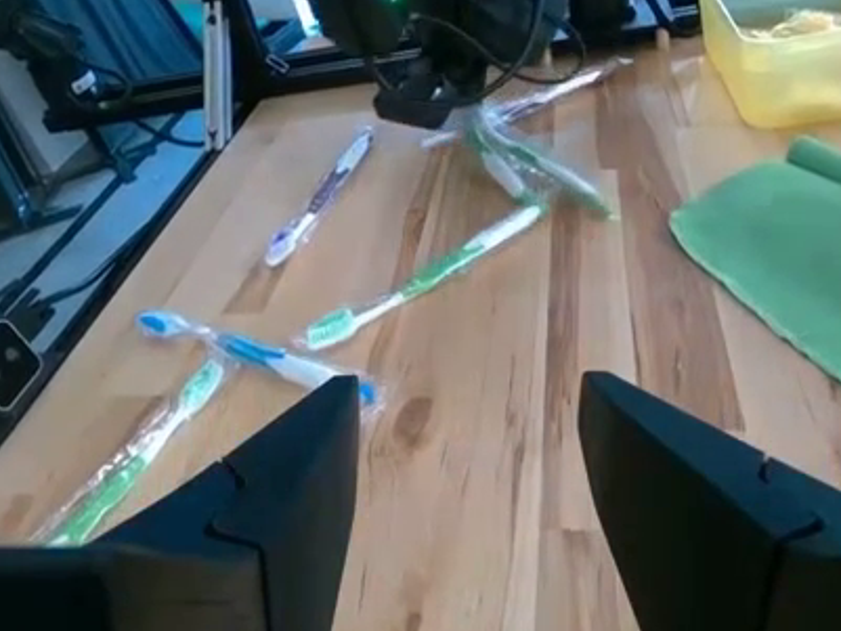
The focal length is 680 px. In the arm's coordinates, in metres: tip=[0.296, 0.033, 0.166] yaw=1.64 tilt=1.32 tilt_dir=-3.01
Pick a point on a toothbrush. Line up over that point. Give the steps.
Toothbrush: at (292, 231)
Spot straight below the gripper: below the image
Error right in the image ≈ -0.142 m
Error up in the image ≈ 0.343 m
Image right, in the arm's axes = (cos(yaw), sin(yaw)) = (cos(1.64), sin(1.64)) = (-0.069, 0.998)
Image up, in the arm's axes = (-sin(yaw), cos(yaw)) = (-0.998, -0.069)
Move = error right · image right + error up · image up = -0.142 · (-0.069, 0.998) + 0.343 · (-0.998, -0.069) = (-0.333, -0.165) m
New position = tip + move = (0.296, 0.033) + (-0.333, -0.165) = (-0.037, -0.132) m
Distance to move = √((-0.333)² + (-0.165)²) = 0.372 m
Lined up before the move (within 0.02 m)? 0.372 ≥ 0.02, so no
